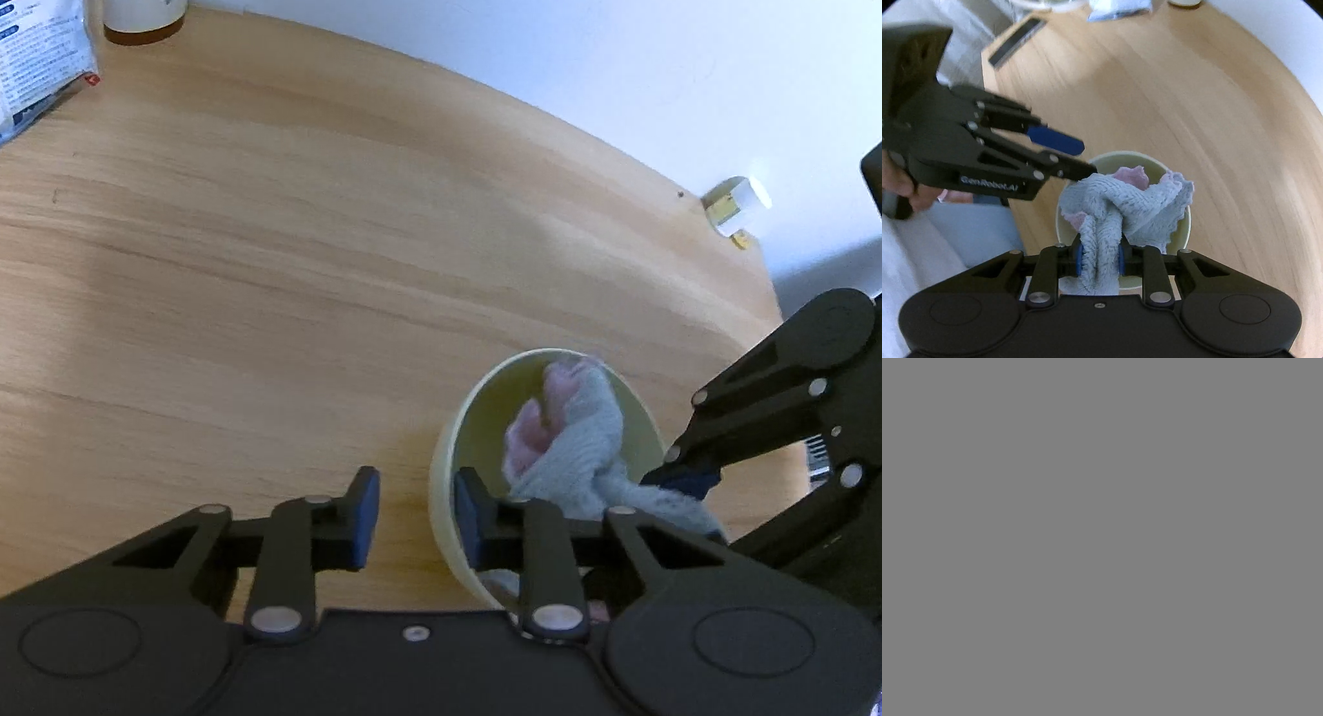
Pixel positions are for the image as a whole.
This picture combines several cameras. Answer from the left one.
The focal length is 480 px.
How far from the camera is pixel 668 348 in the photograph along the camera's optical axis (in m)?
0.332

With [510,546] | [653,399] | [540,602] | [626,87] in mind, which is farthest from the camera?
[626,87]

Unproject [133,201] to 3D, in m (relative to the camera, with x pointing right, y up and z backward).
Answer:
(-0.157, 0.081, -0.202)

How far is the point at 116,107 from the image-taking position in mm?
213

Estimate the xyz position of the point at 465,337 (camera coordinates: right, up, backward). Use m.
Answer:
(0.012, 0.011, -0.257)

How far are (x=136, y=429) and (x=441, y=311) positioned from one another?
0.162 m

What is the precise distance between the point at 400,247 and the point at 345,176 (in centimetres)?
5.5

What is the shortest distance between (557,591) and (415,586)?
0.511 ft

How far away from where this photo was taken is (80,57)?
18.5 cm

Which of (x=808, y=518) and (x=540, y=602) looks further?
(x=808, y=518)

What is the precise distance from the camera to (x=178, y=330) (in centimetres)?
19.4

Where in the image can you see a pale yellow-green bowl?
(638, 428)

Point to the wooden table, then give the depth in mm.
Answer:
(224,241), 218 mm

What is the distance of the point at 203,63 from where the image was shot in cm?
25.0

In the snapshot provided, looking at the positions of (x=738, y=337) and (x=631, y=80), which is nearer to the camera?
(x=631, y=80)

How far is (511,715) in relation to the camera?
4.3cm

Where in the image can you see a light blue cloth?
[585, 442]

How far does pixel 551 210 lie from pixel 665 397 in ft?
0.507

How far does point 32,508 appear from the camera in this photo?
139mm

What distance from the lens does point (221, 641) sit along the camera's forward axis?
0.051 metres
